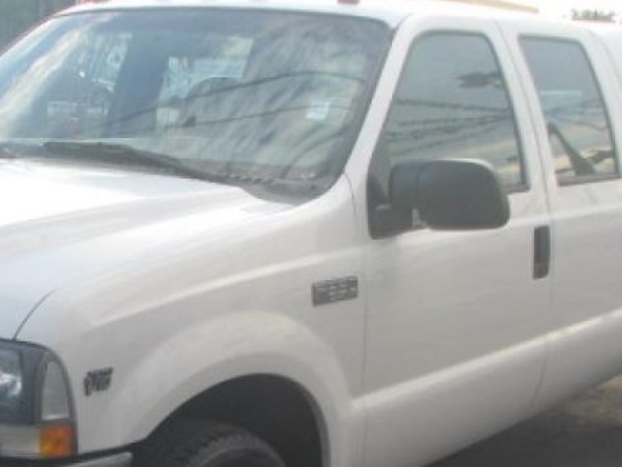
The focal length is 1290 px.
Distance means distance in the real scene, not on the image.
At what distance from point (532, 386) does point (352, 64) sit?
4.67 ft

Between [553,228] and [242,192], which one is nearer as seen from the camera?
[242,192]

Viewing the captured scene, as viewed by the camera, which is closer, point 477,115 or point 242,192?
point 242,192

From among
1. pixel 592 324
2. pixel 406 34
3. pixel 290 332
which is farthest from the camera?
pixel 592 324

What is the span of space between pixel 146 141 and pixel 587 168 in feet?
6.17

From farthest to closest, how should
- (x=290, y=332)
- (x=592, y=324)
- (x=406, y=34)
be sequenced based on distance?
(x=592, y=324)
(x=406, y=34)
(x=290, y=332)

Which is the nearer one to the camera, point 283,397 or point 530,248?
point 283,397

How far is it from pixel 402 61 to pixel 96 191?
1139 millimetres

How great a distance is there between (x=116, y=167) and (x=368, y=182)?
2.55 feet

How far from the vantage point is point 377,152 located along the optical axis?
3962mm

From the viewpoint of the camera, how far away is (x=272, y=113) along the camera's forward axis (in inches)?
160

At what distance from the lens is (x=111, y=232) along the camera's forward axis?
128 inches

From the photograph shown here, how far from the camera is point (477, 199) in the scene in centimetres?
376

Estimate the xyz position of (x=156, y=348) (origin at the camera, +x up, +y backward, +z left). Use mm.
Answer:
(-276, -3086, 371)

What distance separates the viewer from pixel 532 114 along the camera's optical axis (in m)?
4.80

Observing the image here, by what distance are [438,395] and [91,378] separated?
1612 mm

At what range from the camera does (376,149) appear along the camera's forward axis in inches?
156

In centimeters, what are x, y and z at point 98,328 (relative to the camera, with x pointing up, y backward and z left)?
(-21, -292, 48)

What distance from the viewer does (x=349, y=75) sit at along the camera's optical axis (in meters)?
4.13

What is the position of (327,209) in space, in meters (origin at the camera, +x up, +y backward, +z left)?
(0.07, -3.73, -0.05)

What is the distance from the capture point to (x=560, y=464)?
20.0ft

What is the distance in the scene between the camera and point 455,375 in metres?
4.29

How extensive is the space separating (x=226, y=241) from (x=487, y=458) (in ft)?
10.2
